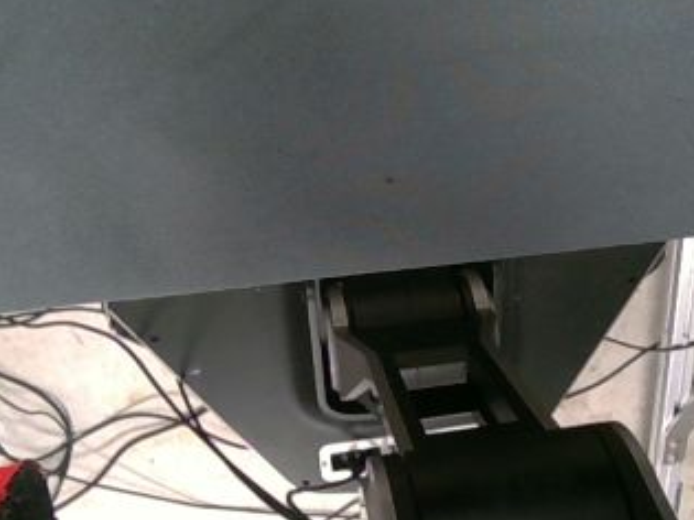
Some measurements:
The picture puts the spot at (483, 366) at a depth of 75.5 cm.
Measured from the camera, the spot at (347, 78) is 20.1 cm away.
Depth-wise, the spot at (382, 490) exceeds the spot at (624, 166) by 28.5 cm.
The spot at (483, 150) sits 21.4 cm from the camera.
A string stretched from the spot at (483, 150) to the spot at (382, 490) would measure 33.6 cm.
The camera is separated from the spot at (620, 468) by 49.8 cm.
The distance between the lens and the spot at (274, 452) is 101.3 cm.
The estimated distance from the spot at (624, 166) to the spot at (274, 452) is 84.6 cm.
